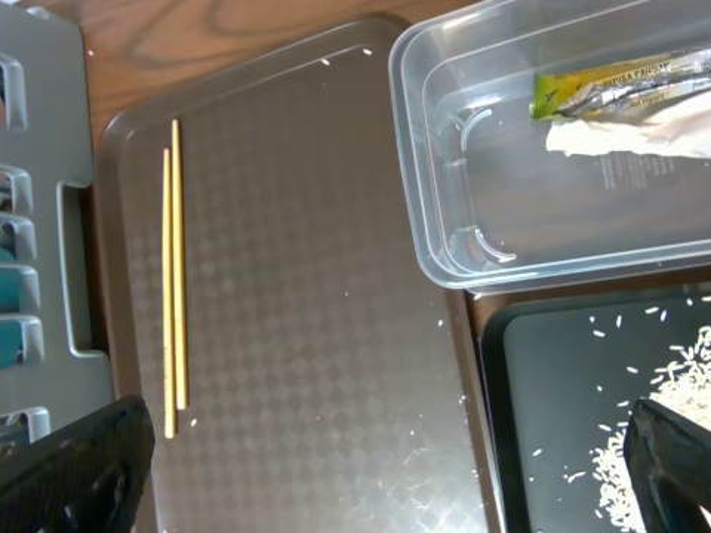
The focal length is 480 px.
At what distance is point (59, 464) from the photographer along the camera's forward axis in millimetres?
74

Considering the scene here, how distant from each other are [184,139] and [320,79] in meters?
0.13

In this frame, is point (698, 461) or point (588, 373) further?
point (588, 373)

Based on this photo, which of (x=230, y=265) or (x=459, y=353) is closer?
(x=459, y=353)

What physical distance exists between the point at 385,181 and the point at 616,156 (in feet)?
0.49

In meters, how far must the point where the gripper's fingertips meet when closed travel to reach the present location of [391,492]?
0.27

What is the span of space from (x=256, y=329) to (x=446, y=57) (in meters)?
0.24

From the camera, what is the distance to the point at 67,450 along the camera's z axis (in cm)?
7.7

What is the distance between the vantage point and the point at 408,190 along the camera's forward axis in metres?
0.23

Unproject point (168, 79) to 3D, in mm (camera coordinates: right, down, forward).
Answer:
(-162, -163, 424)

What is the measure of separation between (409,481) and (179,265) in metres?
0.25

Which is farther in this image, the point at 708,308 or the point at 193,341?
the point at 193,341

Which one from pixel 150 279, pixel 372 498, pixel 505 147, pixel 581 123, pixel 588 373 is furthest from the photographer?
pixel 150 279

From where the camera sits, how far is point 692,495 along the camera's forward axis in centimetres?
7.4

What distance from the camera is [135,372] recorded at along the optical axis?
0.42 m

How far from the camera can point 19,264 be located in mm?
385

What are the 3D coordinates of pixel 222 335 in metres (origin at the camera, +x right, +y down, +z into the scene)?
(-0.105, 0.055, 0.390)

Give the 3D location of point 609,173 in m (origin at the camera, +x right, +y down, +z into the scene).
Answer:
(0.155, -0.056, 0.283)

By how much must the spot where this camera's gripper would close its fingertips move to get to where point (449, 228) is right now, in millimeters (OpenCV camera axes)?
(54, -58, 206)

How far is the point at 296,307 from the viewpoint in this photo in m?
0.37

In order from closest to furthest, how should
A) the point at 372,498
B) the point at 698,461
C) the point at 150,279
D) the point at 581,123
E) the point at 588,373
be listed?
1. the point at 698,461
2. the point at 581,123
3. the point at 588,373
4. the point at 372,498
5. the point at 150,279

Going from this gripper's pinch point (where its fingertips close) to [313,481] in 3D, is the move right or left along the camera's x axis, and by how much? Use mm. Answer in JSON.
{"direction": "left", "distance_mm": 36}

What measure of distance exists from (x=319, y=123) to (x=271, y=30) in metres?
0.09

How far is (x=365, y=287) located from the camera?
1.131 ft

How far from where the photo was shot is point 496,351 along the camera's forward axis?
0.31m

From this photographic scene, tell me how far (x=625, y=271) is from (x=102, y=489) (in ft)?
0.94

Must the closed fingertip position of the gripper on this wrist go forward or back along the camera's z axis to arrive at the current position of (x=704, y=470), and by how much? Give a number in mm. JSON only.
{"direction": "back", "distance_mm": 25}
